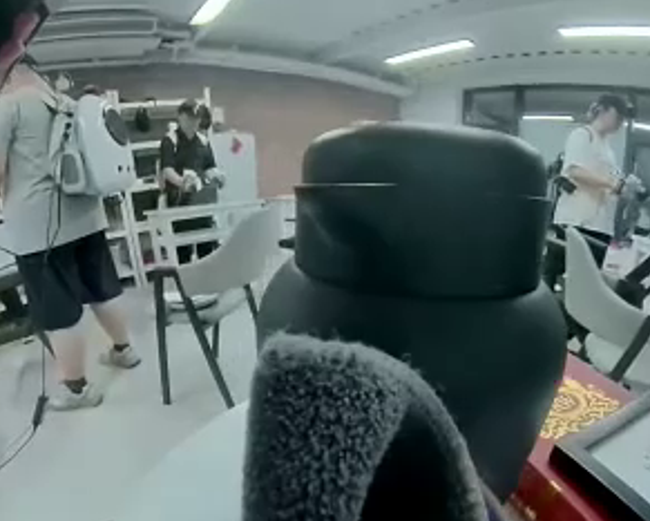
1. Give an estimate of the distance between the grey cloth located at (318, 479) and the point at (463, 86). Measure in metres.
6.491
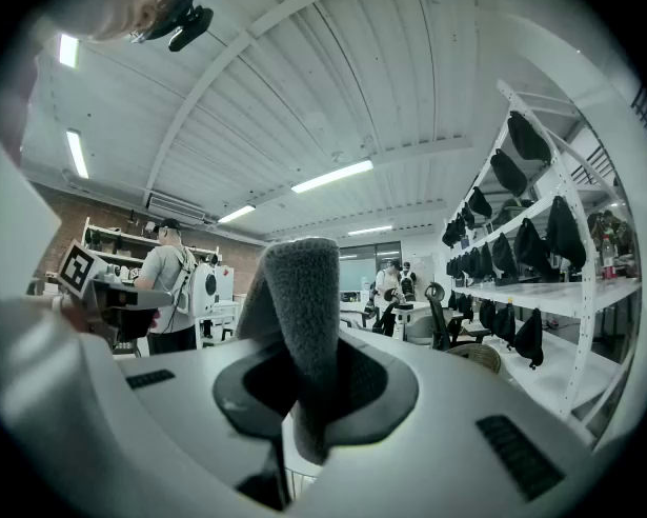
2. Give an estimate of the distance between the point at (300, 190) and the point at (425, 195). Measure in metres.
2.646
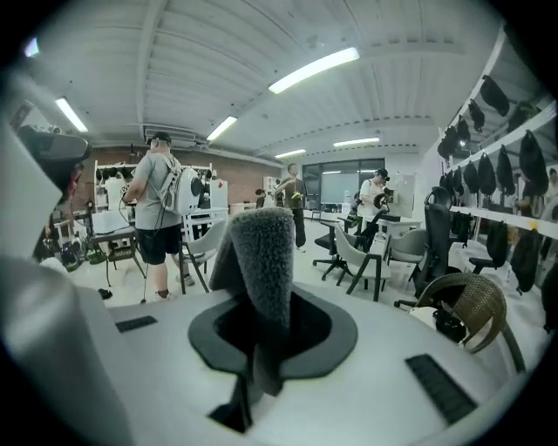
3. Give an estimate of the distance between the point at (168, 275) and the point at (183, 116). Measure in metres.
3.203
